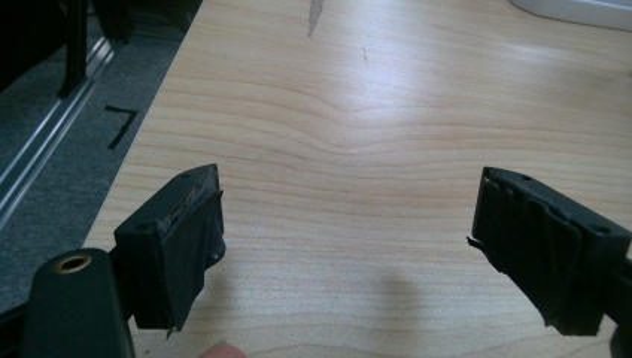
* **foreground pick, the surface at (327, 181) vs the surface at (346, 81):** the surface at (327, 181)
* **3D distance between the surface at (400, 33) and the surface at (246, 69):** 11.2 cm
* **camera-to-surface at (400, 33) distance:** 21.7 cm
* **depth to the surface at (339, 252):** 11.9 cm
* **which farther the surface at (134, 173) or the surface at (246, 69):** the surface at (246, 69)
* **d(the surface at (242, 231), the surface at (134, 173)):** 4.8 cm
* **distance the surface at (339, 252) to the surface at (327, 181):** 3.2 cm
